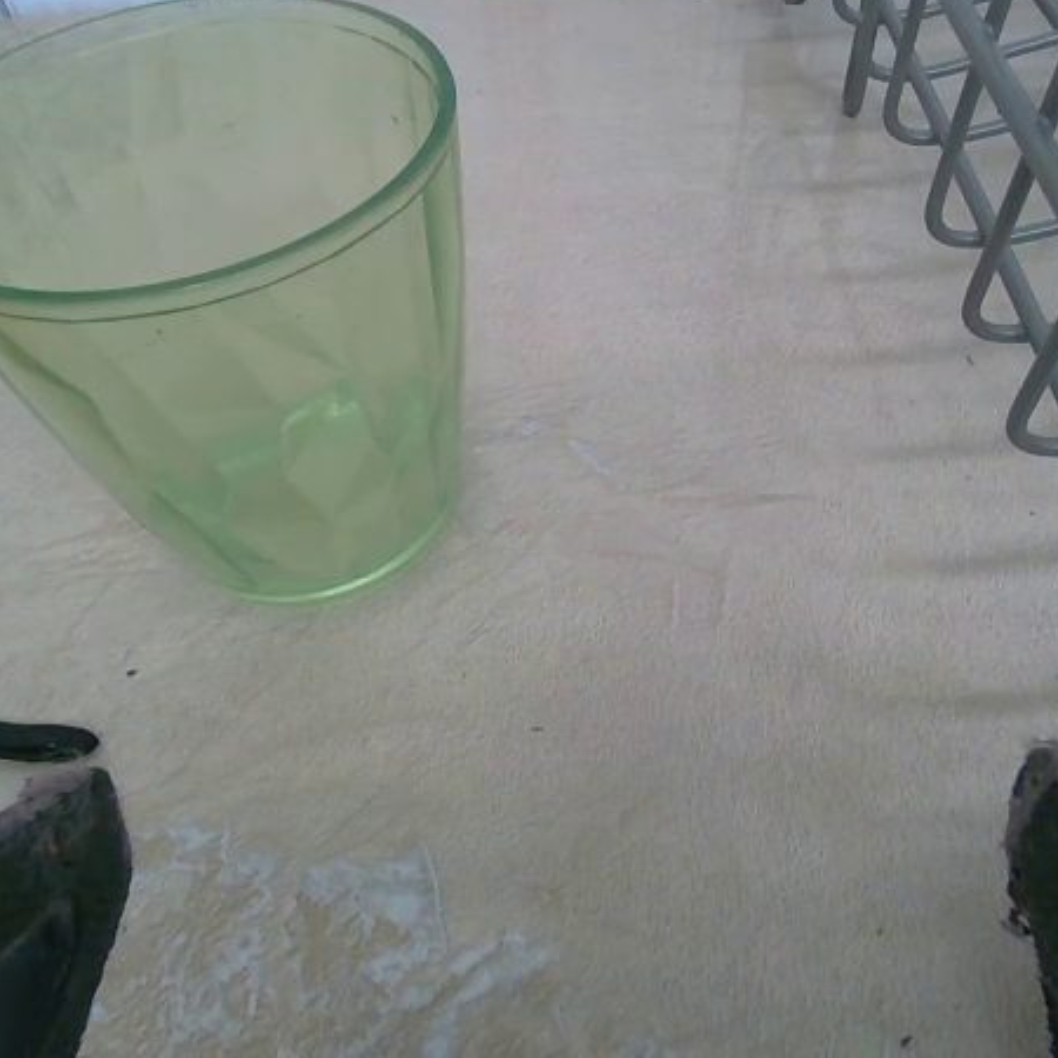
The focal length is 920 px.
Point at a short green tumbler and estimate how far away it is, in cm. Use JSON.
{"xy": [193, 295], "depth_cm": 11.1}
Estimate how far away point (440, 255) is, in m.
0.140
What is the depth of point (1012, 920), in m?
0.142
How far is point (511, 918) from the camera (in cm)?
14.9
